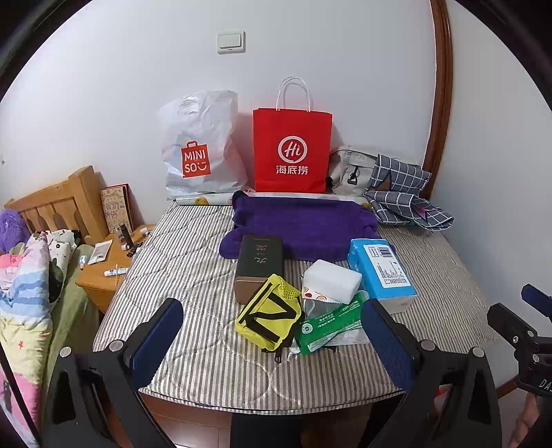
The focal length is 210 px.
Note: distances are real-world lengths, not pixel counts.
point-to-point distance the spot at (305, 168)–the spot at (240, 172) - 199 mm
farther item, the spot at (196, 384) vs the spot at (240, 172) - the spot at (240, 172)
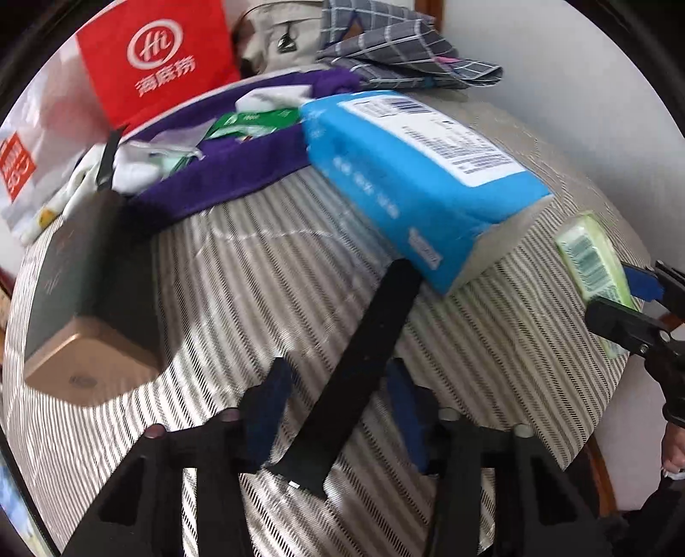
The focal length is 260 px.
point-to-point distance the spot at (232, 177)–the spot at (309, 294) - 111 mm
farther item, the spot at (204, 417) vs the spot at (232, 177) - the spot at (232, 177)
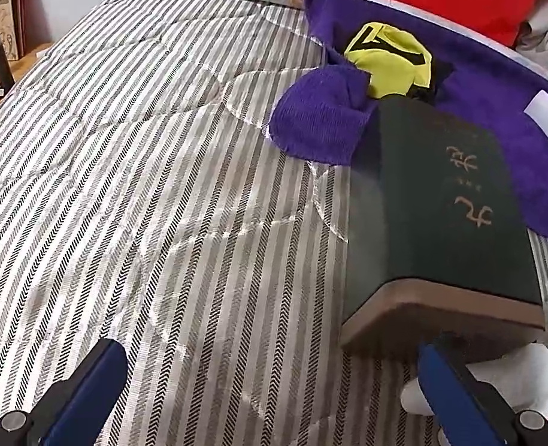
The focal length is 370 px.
point-to-point distance the spot at (490, 136)–the spot at (213, 124) - 171 mm
farther item, the spot at (490, 136) vs the spot at (213, 124) - the spot at (213, 124)
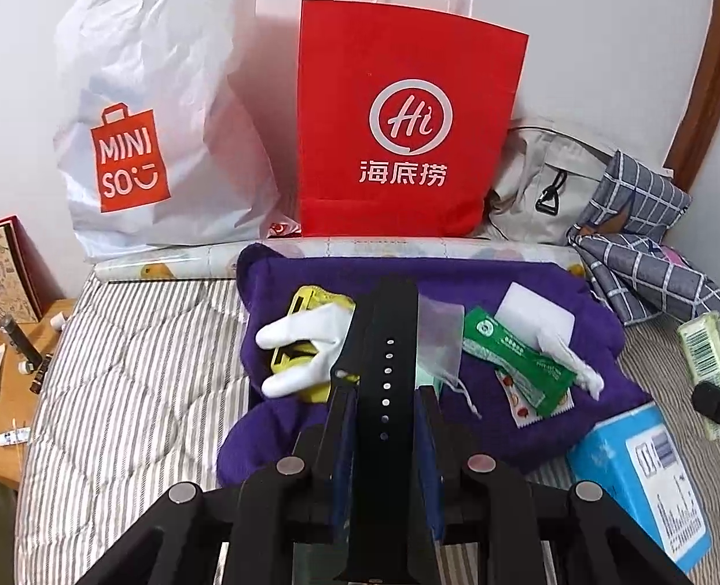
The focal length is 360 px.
point-to-point distance the spot at (129, 210)–the spot at (377, 139) - 261 mm
